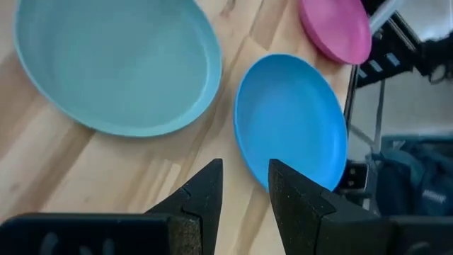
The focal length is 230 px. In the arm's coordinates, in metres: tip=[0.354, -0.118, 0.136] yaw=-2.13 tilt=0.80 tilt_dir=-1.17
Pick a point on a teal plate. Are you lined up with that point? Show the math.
Teal plate: at (120, 57)
Going straight down, the gripper lands at: (164, 182)
Offset right in the image ≈ -0.057 m
Offset up in the image ≈ 0.123 m
Image right, in the arm's axes = (cos(yaw), sin(yaw)) = (cos(-2.13), sin(-2.13)) = (-0.531, -0.848)
Image up, in the arm's axes = (-sin(yaw), cos(yaw)) = (0.848, -0.531)
Move = offset right * image right + offset up * image up = -0.057 * (-0.531, -0.848) + 0.123 * (0.848, -0.531) = (0.135, -0.017) m
Goal = tip + move = (0.354, -0.118) + (0.135, -0.017) = (0.489, -0.135) m
Length of the move = sqrt(0.135^2 + (-0.017)^2) = 0.136 m
Lined up (within 0.02 m)? 0.136 >= 0.02, so no
